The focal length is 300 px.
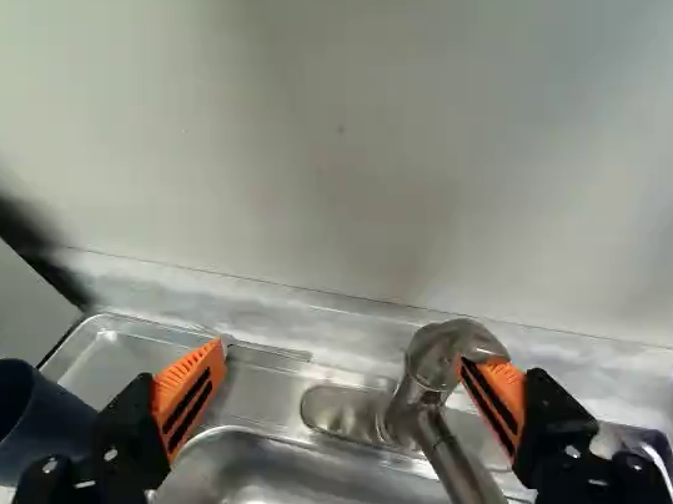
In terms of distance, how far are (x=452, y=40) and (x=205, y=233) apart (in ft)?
0.978

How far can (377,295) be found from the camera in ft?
1.180

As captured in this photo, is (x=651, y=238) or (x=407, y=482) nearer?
(x=651, y=238)

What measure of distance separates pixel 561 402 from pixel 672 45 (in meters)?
0.198

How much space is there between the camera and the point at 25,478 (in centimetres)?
9.0

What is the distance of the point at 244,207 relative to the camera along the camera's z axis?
313mm

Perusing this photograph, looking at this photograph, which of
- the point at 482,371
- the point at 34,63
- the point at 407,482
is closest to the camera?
the point at 482,371

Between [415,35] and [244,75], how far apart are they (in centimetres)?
11.8

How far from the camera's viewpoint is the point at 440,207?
26.1cm

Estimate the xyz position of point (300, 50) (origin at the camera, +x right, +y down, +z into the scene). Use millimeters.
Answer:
(-23, -129, 204)

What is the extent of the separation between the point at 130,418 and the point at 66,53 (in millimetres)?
285

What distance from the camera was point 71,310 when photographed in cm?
42.4

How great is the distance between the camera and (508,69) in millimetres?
185

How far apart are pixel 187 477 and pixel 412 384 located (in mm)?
308

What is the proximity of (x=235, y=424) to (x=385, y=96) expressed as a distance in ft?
1.261

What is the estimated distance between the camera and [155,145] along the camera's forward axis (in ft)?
0.930

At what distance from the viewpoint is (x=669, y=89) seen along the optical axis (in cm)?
17.0

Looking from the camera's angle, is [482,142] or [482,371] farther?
[482,142]

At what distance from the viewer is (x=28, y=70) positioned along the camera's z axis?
0.257 m

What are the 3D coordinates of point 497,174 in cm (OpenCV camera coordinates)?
(12.1, -5.8, 23.0)

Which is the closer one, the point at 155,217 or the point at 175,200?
the point at 175,200

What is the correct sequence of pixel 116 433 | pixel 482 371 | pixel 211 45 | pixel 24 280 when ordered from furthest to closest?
1. pixel 24 280
2. pixel 211 45
3. pixel 482 371
4. pixel 116 433

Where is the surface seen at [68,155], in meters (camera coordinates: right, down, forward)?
(-0.278, -0.099, 0.317)
